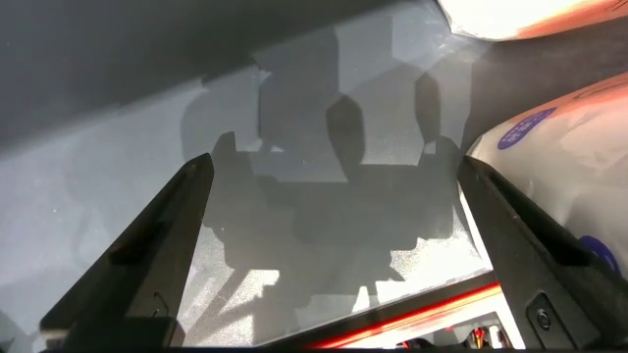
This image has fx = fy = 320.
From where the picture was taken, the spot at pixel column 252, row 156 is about 16 centimetres away.
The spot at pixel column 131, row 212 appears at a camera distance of 16 centimetres.
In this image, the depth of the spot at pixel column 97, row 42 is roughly 16 centimetres.
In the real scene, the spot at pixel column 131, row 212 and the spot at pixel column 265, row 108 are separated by 8 centimetres, point to point.
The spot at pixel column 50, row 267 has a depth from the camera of 16 centimetres.
